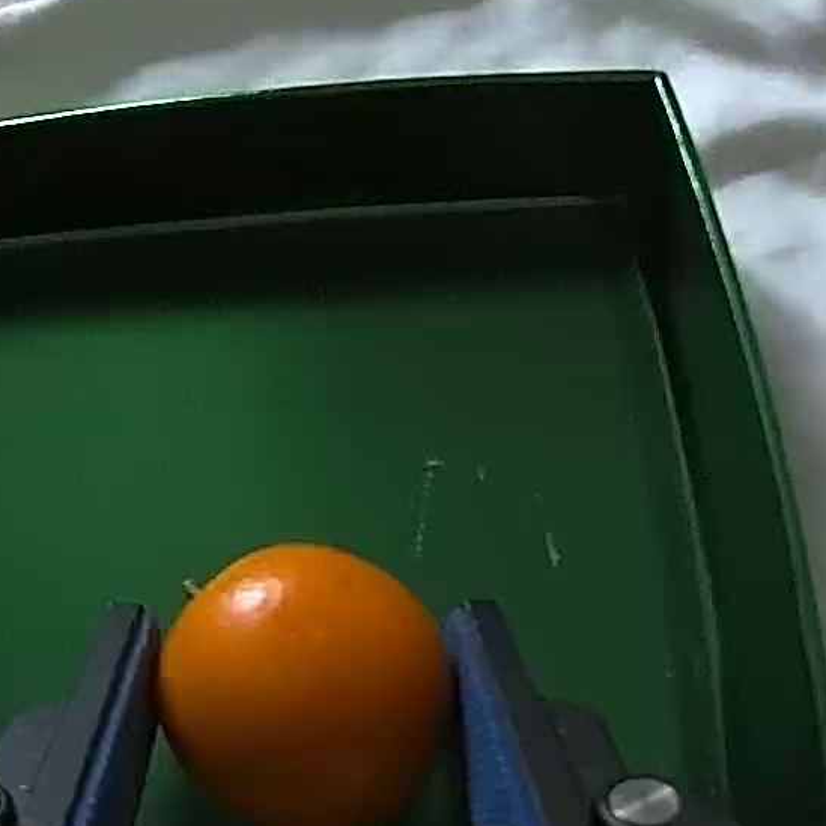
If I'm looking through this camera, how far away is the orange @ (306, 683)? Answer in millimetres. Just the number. 101
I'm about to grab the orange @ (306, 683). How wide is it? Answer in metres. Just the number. 0.036
